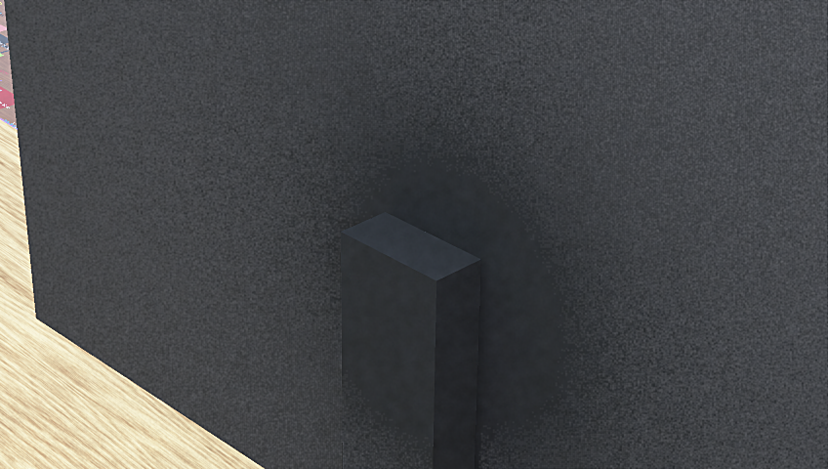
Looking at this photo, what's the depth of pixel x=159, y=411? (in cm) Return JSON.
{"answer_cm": 113.3}

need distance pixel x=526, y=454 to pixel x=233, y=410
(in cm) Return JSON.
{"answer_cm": 20.4}

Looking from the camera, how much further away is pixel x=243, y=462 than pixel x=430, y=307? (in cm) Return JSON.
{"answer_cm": 36.2}

